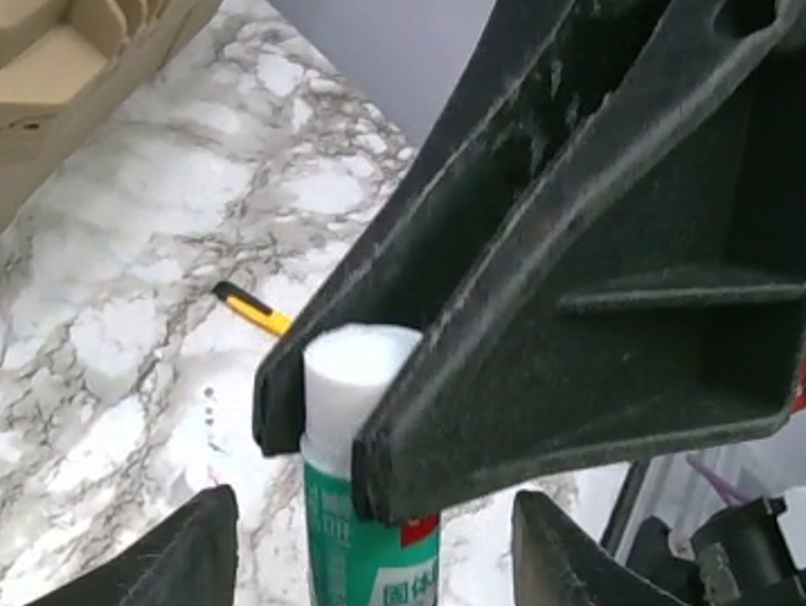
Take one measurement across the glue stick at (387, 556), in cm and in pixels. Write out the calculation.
Real span: about 1.8 cm
Endpoints: (310, 561), (439, 554)
Span in the image = sqrt((439 - 310)^2 + (561 - 554)^2) = 129 px
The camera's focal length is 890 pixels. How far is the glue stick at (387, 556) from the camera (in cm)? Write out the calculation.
Distance from the camera = focal length * real span / span in the image = 890 * 1.8 / 129 = 12.4 cm
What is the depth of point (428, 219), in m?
0.128
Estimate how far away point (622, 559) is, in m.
0.664
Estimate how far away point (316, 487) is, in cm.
12.0
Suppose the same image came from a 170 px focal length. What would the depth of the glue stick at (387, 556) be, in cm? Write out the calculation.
Distance from the camera = focal length * real span / span in the image = 170 * 1.8 / 129 = 2.4 cm
